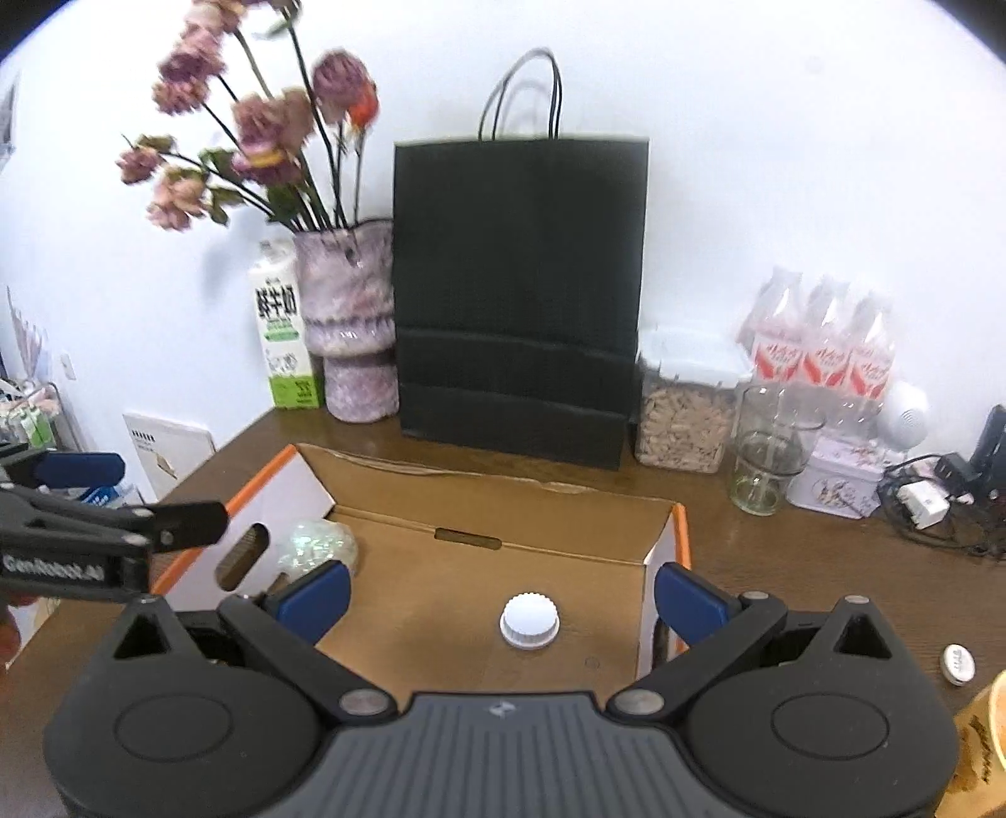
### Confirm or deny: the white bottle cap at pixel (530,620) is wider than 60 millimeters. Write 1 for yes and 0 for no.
0

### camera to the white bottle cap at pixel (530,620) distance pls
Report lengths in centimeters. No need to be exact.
Maybe 31 centimeters.

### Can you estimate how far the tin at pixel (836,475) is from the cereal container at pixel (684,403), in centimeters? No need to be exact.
It comes to 18 centimeters.

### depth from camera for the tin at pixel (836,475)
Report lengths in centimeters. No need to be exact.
It's about 39 centimeters away.

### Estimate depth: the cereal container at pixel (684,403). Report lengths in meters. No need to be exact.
I'd say 0.43 meters.

